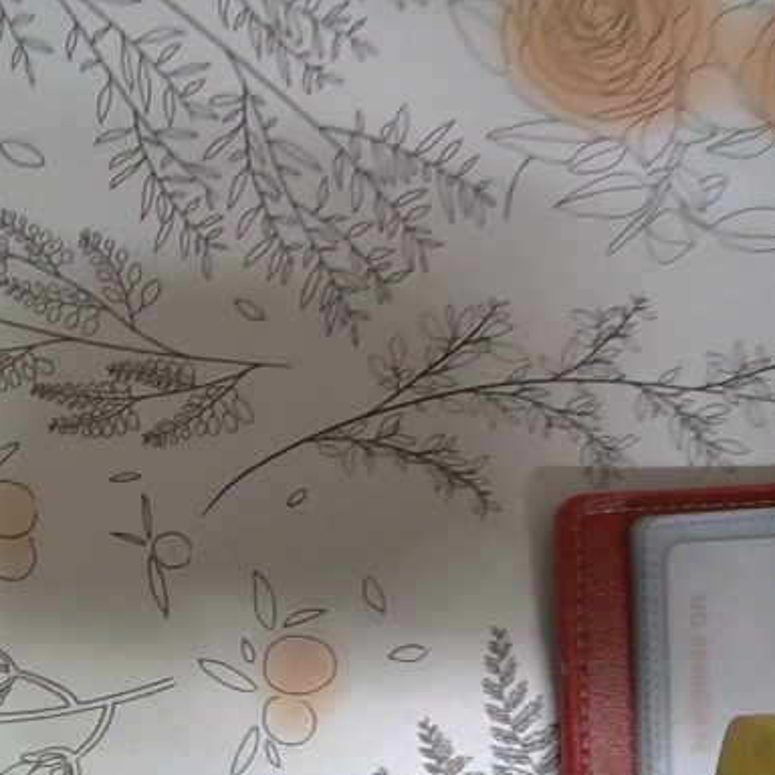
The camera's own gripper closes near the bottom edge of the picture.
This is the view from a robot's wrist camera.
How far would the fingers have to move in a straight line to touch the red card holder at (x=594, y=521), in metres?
0.068
